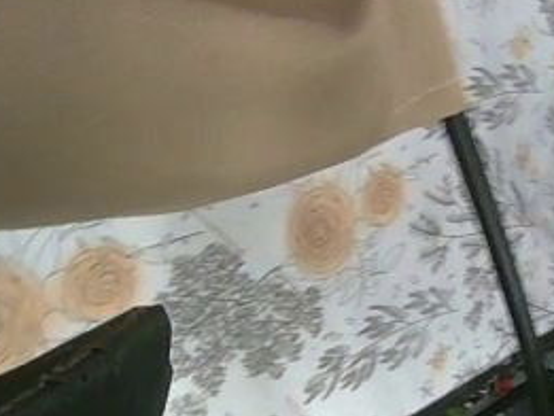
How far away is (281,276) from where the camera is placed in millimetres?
356

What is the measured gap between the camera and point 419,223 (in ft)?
1.349

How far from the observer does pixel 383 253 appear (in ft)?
1.299

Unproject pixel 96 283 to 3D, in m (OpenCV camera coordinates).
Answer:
(-0.062, 0.026, 0.303)

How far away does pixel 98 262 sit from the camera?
303 mm

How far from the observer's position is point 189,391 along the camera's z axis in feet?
1.081

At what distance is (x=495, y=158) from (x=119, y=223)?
229mm

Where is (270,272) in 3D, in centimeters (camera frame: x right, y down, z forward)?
(-0.2, 2.7, 35.2)

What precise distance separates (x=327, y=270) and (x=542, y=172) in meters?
0.180

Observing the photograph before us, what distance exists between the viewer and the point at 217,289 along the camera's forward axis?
0.335 metres

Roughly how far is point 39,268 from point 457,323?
231mm

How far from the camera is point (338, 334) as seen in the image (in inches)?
14.95

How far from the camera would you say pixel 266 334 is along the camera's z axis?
352 mm

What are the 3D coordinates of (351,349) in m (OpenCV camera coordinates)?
(0.035, 0.066, 0.385)

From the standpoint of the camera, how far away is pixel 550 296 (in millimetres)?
496
